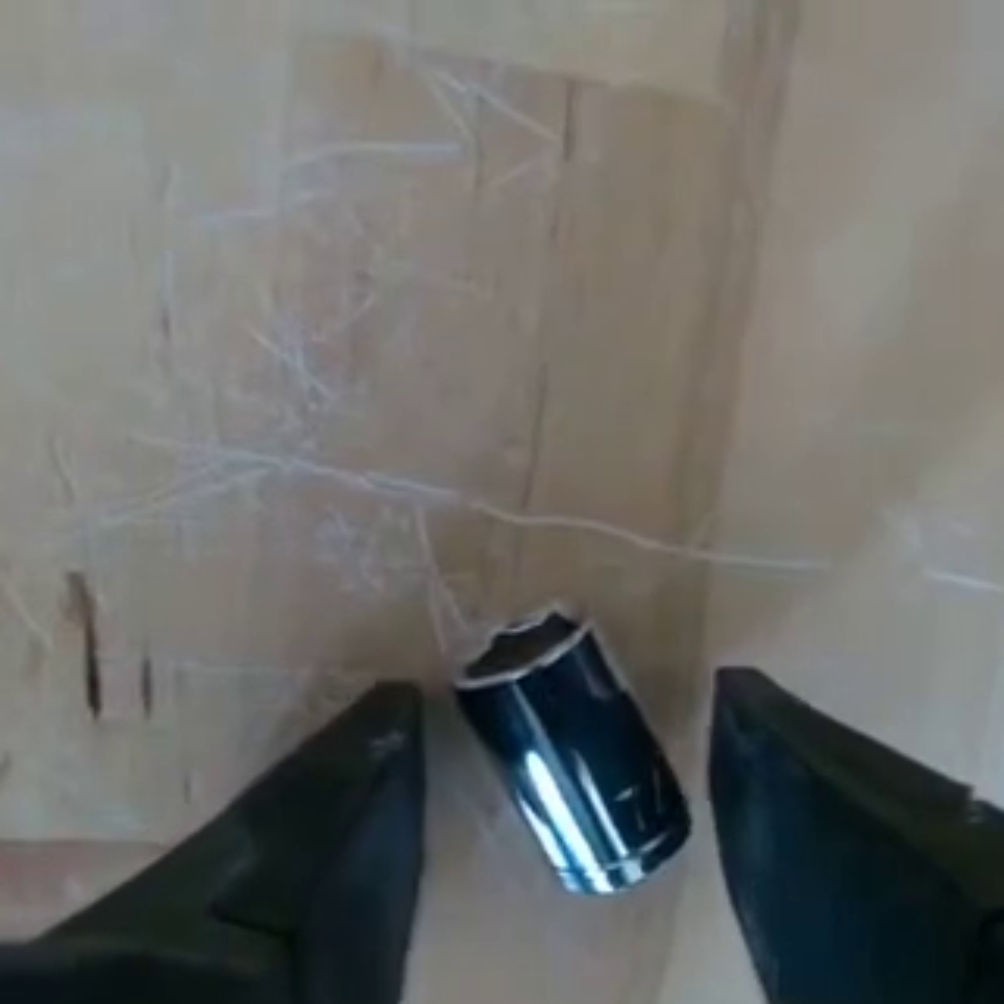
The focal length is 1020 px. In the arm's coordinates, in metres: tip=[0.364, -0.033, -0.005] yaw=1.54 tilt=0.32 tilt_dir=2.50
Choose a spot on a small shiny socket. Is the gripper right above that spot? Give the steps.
Small shiny socket: at (573, 755)
Going straight down, the gripper lands at: (553, 736)
Offset right in the image ≈ -0.001 m
Offset up in the image ≈ 0.001 m
Image right, in the arm's axes = (cos(yaw), sin(yaw)) = (cos(1.54), sin(1.54)) = (0.031, 1.000)
Image up, in the arm's axes = (-sin(yaw), cos(yaw)) = (-1.000, 0.031)
Move = offset right · image right + offset up · image up = -0.001 · (0.031, 1.000) + 0.001 · (-1.000, 0.031) = (-0.001, -0.001) m
Goal = tip + move = (0.364, -0.033) + (-0.001, -0.001) = (0.363, -0.034) m
Length of the move = √((-0.001)² + (-0.001)²) = 0.001 m
Lined up (within 0.02 m)? 0.001 < 0.02, so yes
